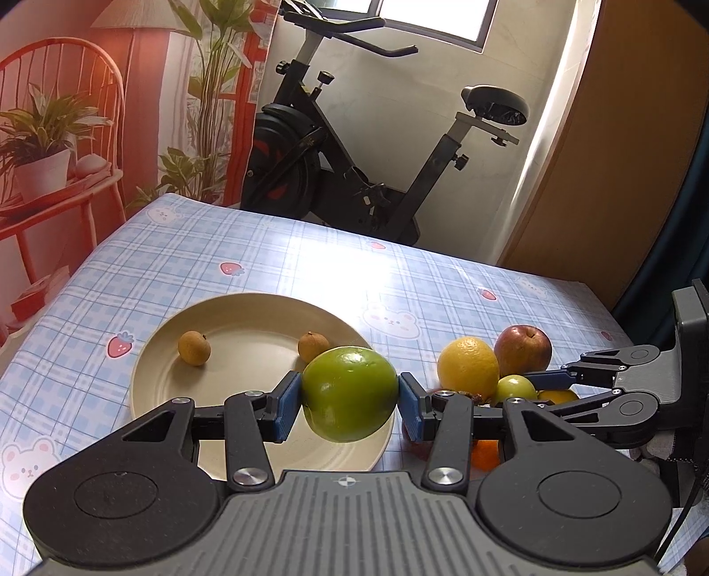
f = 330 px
(1) farther from camera: the spot at pixel column 397, row 44 or the spot at pixel column 115, row 469? Reply in plain English.
Solution: I'd go with the spot at pixel column 397, row 44.
(2) The spot at pixel column 323, row 79 and the spot at pixel column 537, row 212: which is further from the camera? Reply in plain English.
Solution: Looks like the spot at pixel column 323, row 79.
(3) Which of the spot at pixel column 464, row 92 or the spot at pixel column 310, row 306 is the shorter distance from the camera? Reply in plain English.
Solution: The spot at pixel column 310, row 306 is closer to the camera.
(4) I want to know how far the spot at pixel column 535, row 247 is from the camera. Reply in plain English.
Solution: Around 66.6 cm.
